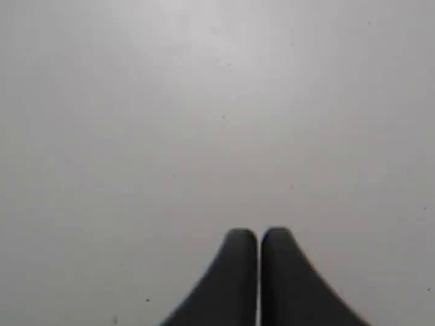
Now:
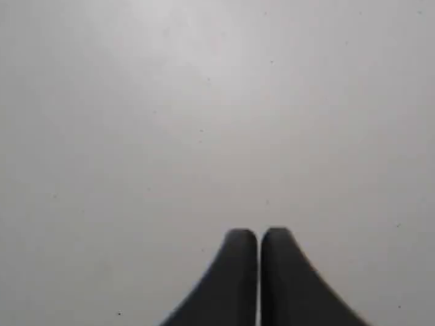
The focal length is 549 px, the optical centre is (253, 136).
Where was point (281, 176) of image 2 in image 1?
[292, 170]
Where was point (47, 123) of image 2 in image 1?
[59, 117]
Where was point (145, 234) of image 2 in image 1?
[156, 228]
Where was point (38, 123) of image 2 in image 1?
[51, 118]
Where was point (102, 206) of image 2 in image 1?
[114, 199]
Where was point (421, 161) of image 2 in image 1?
[434, 155]
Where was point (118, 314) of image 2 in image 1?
[130, 306]
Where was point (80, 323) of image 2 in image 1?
[93, 315]
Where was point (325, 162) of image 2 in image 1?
[336, 156]
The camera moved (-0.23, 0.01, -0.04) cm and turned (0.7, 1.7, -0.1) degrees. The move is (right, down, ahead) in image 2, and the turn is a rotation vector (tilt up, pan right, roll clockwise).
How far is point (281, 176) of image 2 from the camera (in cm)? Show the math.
Same point in image 1: (292, 170)
Lens distortion: small
Without the rotation = (292, 170) rotated by (-0.7, -1.7, 0.1) degrees = (276, 177)
Shift in x = 276 - 281 = -5 px, too small to triangulate
Depth ≈ 25.2 cm
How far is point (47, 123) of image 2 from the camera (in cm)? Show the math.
Same point in image 1: (59, 117)
Lens distortion: small
Without the rotation = (59, 117) rotated by (-0.7, -1.7, 0.1) degrees = (41, 123)
Shift in x = 41 - 47 = -6 px, too small to triangulate
Depth ≈ 22.9 cm
